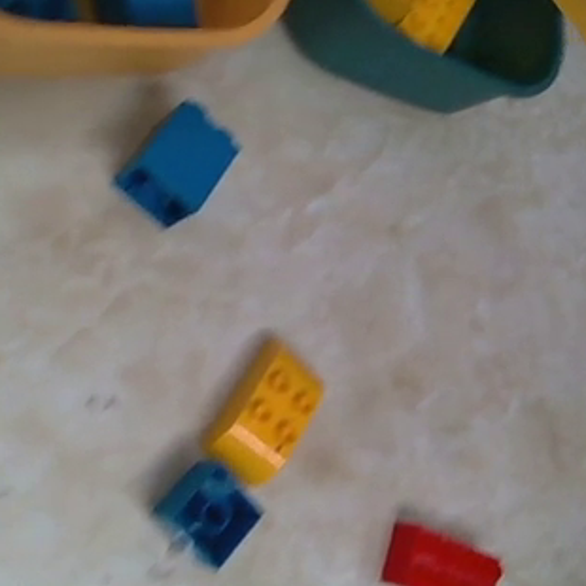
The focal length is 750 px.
Fingers open to 6.1cm. Is the blue lego at (205, 509) narrow enough for them?
yes
Does the yellow lego at (256, 433) come in wider than 5cm?
no
Express, in the camera's frame, the shift needed to bring the blue lego at (205, 509) to the location of the yellow lego at (256, 433): left/right, up/down, forward/back. (Unit: cm) Roughly is fine. Positive means right and up and forward.
[+2, +3, +2]
